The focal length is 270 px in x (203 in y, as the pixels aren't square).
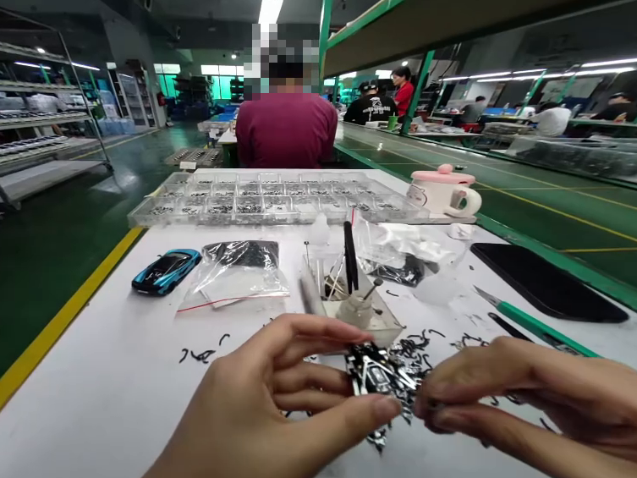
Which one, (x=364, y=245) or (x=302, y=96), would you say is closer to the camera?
(x=364, y=245)

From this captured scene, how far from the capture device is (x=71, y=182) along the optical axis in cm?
241.3

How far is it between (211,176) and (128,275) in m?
0.442

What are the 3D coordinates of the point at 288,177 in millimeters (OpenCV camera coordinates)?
(-80, -214, 688)

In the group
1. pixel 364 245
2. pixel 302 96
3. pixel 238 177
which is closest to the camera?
pixel 364 245

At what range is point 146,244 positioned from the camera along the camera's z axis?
1.205ft

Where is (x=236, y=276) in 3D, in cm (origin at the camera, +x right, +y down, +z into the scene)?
(-10.0, 6.0, 31.5)

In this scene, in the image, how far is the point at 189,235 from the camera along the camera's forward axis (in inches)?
15.80

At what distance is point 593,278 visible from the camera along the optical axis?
0.444 m

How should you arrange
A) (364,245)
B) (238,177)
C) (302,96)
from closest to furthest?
(364,245) < (238,177) < (302,96)

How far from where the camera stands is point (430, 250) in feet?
1.274

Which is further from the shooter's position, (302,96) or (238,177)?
(302,96)

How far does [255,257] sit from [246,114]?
0.969m

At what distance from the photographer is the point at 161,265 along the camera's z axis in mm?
296

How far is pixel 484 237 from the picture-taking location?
52.1 centimetres

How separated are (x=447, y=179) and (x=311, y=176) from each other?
0.311m

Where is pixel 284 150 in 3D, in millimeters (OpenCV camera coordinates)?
(-138, -469, 1045)

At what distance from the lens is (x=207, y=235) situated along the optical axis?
1.342 feet

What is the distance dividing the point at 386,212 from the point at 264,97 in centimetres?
89.6

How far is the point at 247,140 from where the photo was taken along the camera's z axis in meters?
1.066

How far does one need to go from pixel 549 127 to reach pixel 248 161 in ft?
20.426

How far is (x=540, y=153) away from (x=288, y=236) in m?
1.353
